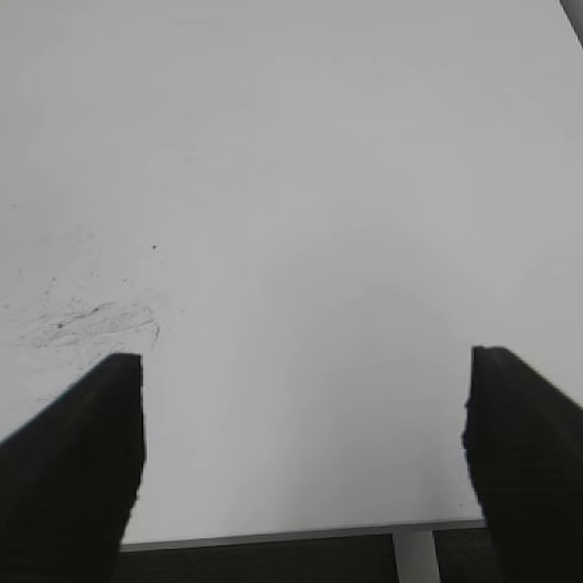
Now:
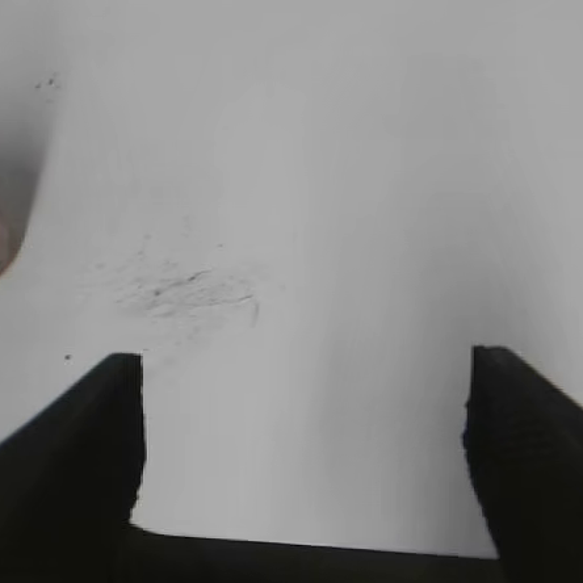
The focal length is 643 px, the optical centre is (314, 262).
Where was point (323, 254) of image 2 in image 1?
[220, 281]
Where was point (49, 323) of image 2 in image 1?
out of view
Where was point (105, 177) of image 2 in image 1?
[15, 232]
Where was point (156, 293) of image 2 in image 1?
[60, 326]
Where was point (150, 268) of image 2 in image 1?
[55, 305]
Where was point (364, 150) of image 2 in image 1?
[255, 196]
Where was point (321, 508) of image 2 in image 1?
[219, 505]
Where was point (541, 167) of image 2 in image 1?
[408, 201]
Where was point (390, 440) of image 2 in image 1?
[285, 435]
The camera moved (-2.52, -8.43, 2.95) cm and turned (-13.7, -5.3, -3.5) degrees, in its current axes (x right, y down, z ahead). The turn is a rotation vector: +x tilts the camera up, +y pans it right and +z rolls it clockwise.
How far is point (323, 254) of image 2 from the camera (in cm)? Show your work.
Match in image 1: (220, 281)
Lens distortion: small
With the camera's turn undone = (220, 281) rotated by (13.7, 5.3, 3.5) degrees = (283, 122)
Disparity in y = 122 - 254 = -132 px
Pixels from centre = 122 - 262 = -140 px
Depth = (focal length * move down - pixels from centre * move ahead) / disparity = (643 * (-8.43) - (-140) * 2.95) / (-132) = (-5420.49 - (-413)) / (-132) = -5007.49 / (-132) = 37.9 cm
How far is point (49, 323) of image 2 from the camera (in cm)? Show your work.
Match in image 1: out of view, so can't triangulate
Depth: about 37.7 cm
